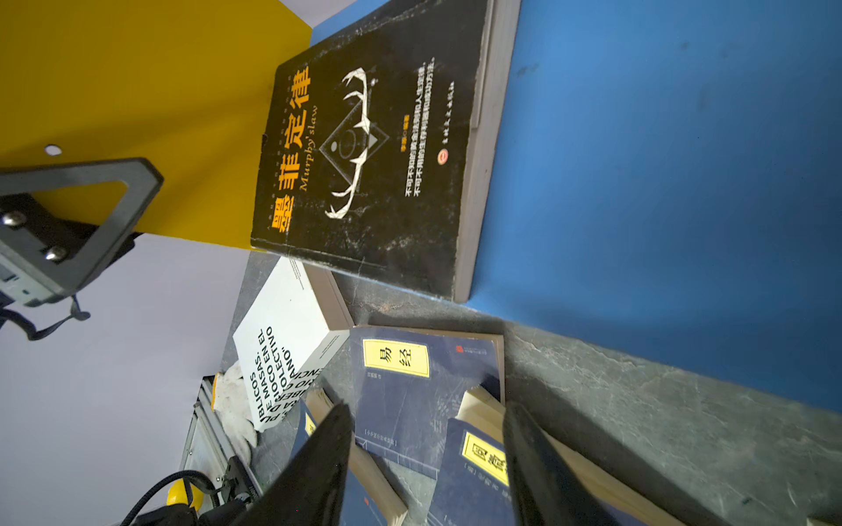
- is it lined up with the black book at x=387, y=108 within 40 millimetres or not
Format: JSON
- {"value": false}
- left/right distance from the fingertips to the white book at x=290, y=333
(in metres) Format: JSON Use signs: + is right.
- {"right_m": -0.182}
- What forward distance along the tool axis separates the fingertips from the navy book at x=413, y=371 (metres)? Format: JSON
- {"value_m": 0.167}
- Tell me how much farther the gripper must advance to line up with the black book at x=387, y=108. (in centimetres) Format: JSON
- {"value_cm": 11.5}
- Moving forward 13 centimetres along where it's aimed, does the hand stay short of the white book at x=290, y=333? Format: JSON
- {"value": true}
